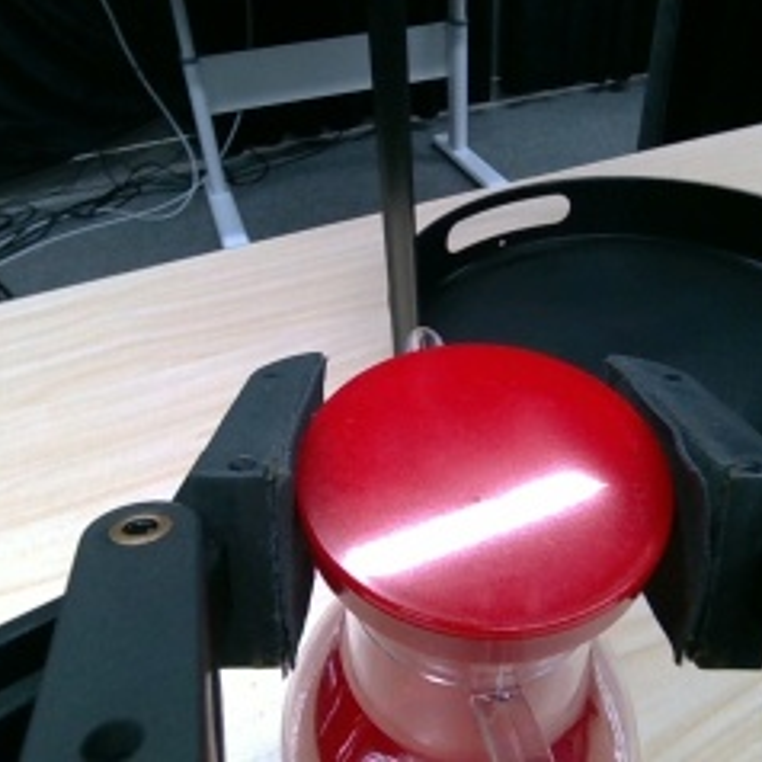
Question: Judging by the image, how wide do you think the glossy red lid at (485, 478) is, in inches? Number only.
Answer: 1.7

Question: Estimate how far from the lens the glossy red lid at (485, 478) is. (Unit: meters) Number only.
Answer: 0.081

